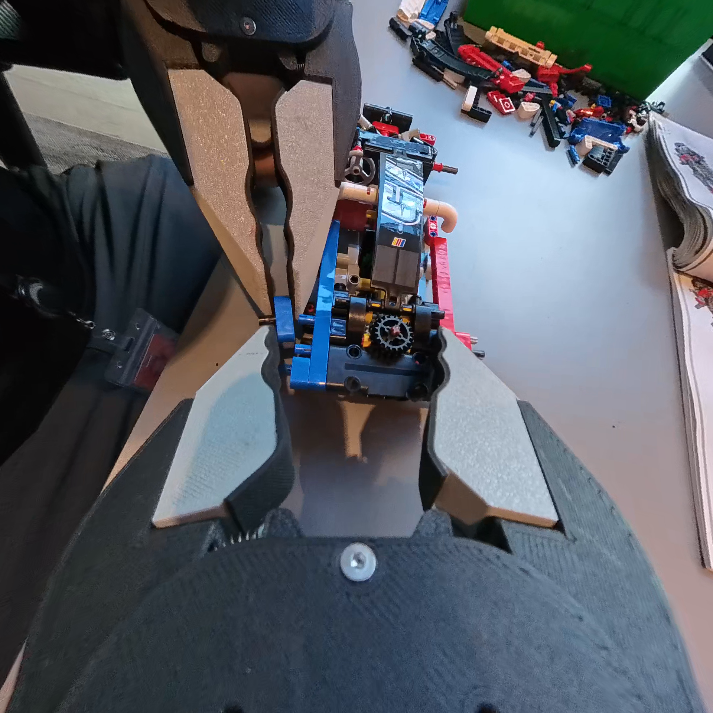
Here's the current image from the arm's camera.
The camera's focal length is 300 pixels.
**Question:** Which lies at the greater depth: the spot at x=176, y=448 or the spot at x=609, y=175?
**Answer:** the spot at x=609, y=175

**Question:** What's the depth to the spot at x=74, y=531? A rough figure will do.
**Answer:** 22 cm

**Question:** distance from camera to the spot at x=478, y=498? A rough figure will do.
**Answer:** 6 cm

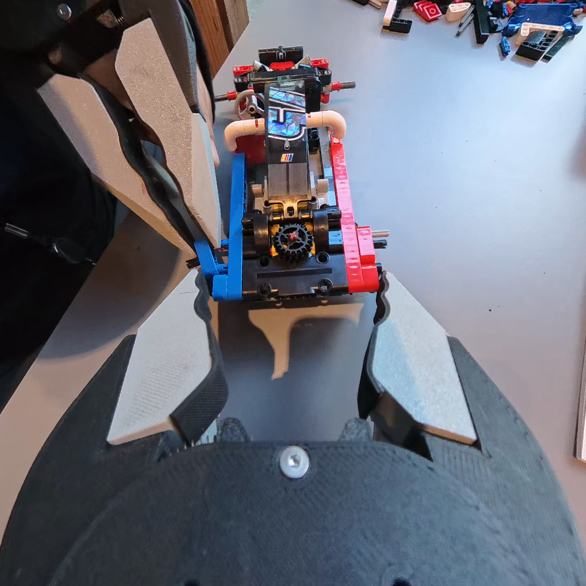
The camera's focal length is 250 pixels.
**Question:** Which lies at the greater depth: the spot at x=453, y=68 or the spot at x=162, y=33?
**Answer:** the spot at x=453, y=68

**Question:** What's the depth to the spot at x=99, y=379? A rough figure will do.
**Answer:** 7 cm

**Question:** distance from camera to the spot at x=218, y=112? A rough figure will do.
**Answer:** 25 cm

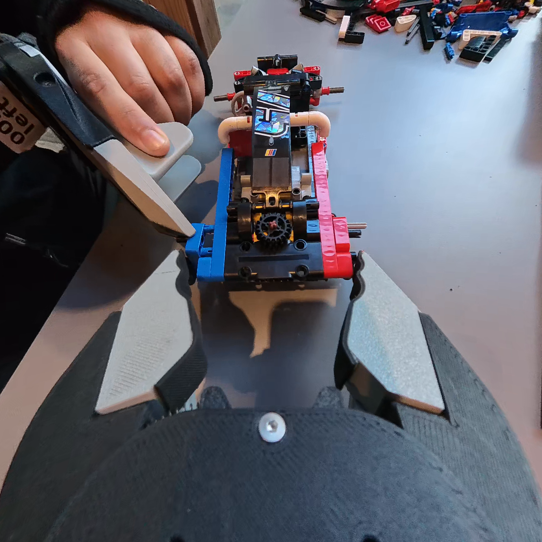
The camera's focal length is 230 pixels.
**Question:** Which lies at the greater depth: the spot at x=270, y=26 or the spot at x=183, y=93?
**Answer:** the spot at x=270, y=26

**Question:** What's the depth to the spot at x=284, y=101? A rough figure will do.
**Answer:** 15 cm

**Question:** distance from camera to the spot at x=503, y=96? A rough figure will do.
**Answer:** 23 cm

